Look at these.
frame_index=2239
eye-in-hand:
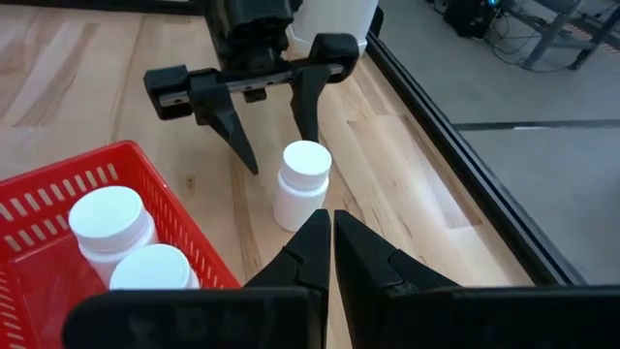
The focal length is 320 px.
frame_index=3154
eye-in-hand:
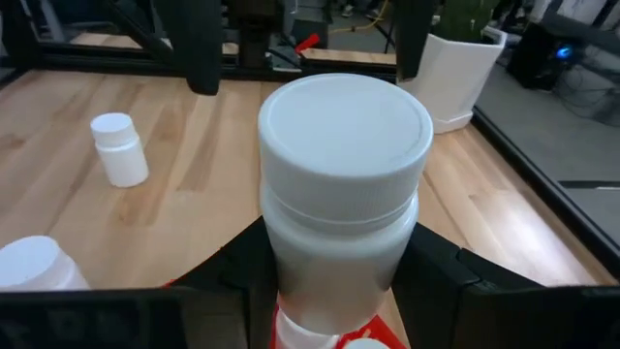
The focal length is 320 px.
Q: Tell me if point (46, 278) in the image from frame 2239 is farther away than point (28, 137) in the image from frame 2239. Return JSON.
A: {"value": false}
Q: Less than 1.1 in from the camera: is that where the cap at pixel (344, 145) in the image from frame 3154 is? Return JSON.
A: {"value": false}
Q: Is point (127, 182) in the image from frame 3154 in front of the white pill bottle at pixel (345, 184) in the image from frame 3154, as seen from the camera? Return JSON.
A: {"value": false}
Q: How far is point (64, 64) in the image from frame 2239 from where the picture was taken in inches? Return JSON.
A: {"value_in": 14.8}
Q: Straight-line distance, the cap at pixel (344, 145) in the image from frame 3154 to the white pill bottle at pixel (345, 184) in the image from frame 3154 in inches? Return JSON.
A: {"value_in": 0.3}
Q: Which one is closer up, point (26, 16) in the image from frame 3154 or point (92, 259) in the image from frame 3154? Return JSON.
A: {"value": "point (92, 259) in the image from frame 3154"}
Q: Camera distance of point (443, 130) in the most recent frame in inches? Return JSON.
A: {"value_in": 19.1}
